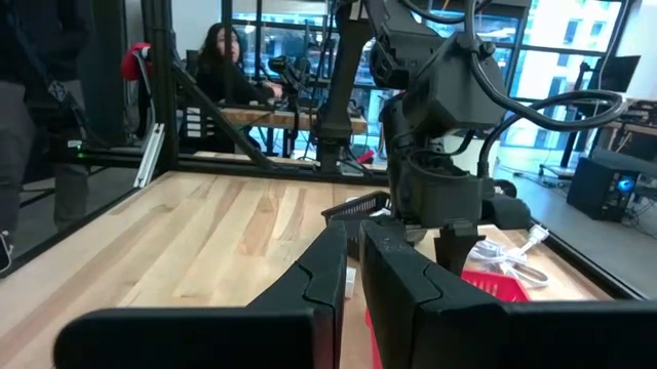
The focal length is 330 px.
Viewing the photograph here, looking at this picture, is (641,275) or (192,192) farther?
(641,275)

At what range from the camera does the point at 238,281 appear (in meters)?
0.398

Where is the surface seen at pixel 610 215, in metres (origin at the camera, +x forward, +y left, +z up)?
(2.842, -2.451, -0.299)

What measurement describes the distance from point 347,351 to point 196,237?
0.283 m

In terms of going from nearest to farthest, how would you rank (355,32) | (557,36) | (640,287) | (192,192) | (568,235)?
(355,32) < (192,192) < (640,287) < (568,235) < (557,36)

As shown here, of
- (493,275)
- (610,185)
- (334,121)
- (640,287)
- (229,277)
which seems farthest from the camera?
(610,185)

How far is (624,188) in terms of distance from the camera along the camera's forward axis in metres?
2.754

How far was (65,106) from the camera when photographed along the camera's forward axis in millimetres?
697

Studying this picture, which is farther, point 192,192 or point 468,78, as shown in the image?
point 192,192

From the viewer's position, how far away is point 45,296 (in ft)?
1.129

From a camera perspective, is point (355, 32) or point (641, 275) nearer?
point (355, 32)

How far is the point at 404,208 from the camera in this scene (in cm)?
30.7

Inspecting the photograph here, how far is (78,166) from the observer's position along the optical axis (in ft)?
2.481

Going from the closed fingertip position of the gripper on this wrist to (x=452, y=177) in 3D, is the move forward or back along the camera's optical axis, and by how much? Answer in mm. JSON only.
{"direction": "forward", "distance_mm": 178}

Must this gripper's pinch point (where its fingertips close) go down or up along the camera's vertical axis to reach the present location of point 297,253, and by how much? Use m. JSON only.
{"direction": "down", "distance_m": 0.083}

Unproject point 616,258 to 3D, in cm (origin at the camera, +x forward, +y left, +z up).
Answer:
(221.8, -195.4, -52.4)

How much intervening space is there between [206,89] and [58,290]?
1.735 metres

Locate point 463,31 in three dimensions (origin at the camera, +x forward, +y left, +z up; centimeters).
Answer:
(24.3, -10.1, 11.1)

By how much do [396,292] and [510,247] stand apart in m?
0.530

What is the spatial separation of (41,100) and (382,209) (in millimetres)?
722

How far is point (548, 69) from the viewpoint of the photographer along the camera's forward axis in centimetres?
446.1

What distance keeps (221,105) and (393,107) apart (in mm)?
1647

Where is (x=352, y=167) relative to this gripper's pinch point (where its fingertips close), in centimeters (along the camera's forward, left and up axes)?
(67.9, -5.0, 5.1)

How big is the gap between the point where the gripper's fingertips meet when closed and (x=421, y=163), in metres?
0.208

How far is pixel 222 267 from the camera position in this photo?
1.385ft

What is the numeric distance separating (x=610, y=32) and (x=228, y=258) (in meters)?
5.853

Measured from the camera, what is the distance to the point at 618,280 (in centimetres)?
43.3
